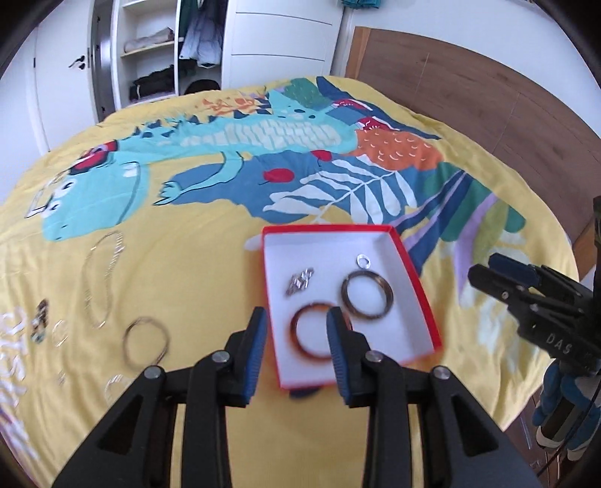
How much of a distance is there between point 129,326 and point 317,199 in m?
0.357

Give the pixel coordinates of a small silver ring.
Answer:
(363, 261)

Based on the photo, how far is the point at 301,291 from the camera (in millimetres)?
296

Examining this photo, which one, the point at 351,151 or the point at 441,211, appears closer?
the point at 441,211

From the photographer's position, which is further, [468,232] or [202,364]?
[468,232]

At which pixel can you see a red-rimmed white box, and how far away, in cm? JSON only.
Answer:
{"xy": [419, 296], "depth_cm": 28.4}

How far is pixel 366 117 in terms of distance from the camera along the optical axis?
2.080ft

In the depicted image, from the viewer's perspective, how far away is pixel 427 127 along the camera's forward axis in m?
0.601

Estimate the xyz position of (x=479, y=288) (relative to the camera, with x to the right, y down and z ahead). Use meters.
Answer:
(0.139, 0.027, 0.135)

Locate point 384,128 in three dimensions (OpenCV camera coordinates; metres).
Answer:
(0.262, -0.375, 0.590)

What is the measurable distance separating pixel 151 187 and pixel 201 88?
4.998 feet

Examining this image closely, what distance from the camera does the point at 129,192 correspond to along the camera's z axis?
1.220ft

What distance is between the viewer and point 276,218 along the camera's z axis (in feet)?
1.189

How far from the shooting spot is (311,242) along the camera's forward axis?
340 millimetres

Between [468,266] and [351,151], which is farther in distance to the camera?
[351,151]

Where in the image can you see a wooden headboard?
[470,97]

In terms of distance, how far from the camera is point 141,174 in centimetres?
40.9

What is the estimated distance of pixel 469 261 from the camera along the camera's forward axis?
345mm

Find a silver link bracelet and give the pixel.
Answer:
[299, 282]

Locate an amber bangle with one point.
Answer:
(301, 335)

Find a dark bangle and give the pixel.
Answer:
[366, 295]

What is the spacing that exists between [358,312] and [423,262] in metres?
0.152

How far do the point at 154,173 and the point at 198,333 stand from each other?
0.376 metres
